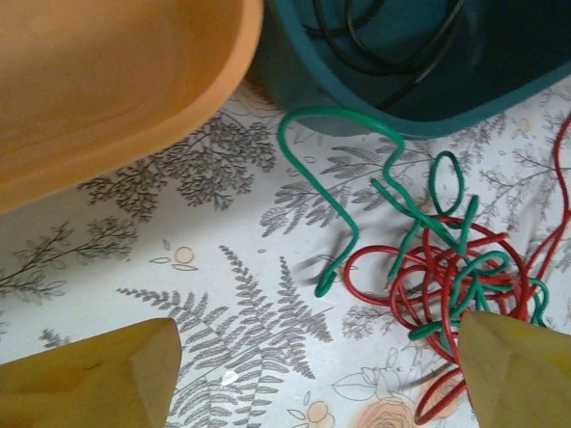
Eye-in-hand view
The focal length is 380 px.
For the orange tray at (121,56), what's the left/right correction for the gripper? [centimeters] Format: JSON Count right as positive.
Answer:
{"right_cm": -7.7}
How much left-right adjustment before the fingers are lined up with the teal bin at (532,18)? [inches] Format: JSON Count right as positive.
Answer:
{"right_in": 4.3}
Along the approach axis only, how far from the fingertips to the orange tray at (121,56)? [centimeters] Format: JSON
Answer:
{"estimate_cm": 8.6}
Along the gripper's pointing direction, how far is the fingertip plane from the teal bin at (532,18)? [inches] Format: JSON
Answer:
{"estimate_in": 5.5}
